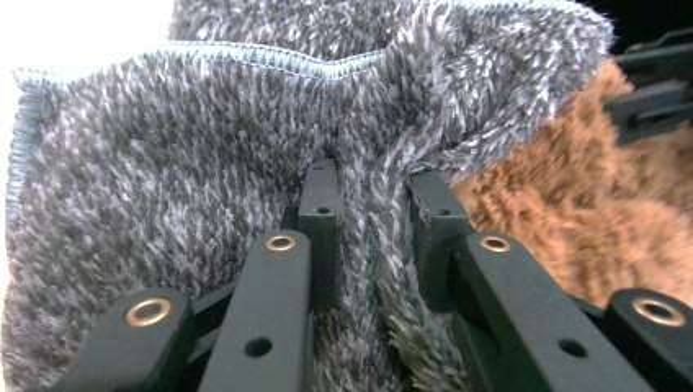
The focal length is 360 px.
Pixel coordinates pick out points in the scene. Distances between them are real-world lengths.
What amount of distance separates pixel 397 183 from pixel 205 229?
6.5cm

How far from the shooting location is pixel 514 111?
0.340 ft

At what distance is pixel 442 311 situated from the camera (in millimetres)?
83

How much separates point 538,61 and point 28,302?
0.180 m

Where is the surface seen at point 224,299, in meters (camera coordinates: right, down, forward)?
(-0.025, 0.021, 0.071)

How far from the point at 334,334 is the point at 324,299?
1.1cm

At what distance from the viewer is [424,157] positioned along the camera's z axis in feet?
0.334

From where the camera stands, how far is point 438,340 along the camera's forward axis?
80mm

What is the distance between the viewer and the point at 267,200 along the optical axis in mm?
120

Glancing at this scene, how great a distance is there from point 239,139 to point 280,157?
1.4 cm

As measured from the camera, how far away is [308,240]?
0.249 feet

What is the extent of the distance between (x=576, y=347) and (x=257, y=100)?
0.100 metres

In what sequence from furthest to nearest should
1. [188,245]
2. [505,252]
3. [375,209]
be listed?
[188,245]
[375,209]
[505,252]

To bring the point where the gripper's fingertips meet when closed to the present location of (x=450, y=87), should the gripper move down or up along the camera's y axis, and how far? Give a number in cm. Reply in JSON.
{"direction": "up", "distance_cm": 2.7}

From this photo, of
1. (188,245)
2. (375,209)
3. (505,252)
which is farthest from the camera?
(188,245)

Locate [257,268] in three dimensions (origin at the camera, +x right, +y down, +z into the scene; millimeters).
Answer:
(-17, 14, 67)

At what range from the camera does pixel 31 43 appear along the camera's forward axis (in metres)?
0.247

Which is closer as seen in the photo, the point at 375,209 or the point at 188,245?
the point at 375,209

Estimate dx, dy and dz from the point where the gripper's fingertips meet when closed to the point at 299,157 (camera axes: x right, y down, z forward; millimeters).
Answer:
(-20, -8, 8)

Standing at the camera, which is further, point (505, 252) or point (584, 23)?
point (584, 23)

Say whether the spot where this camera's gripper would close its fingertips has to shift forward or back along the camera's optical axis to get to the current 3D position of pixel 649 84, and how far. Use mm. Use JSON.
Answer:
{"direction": "forward", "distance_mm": 97}

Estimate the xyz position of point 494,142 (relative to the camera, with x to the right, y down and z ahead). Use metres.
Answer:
(0.043, -0.016, 0.104)

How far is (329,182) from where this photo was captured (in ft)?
0.313

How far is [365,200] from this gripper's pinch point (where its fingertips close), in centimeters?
1.4

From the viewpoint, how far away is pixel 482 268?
0.066 m
